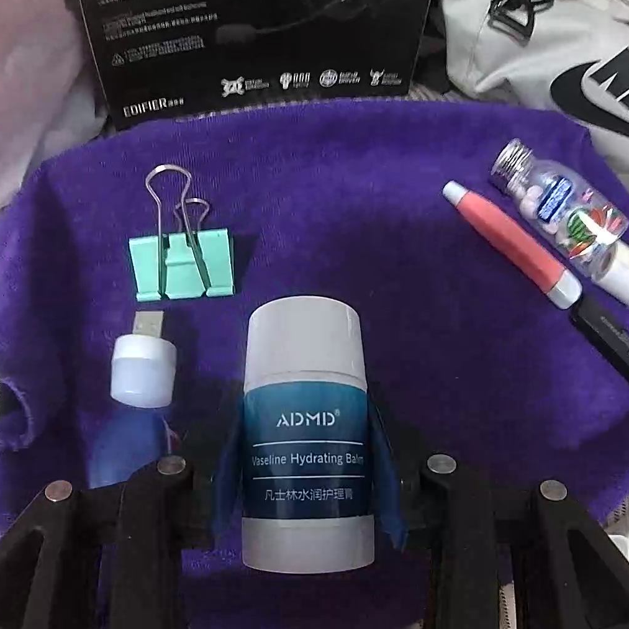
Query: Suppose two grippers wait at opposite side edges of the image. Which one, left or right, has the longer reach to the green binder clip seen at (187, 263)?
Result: right
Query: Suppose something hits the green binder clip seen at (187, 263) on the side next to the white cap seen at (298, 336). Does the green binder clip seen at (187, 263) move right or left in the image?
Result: left
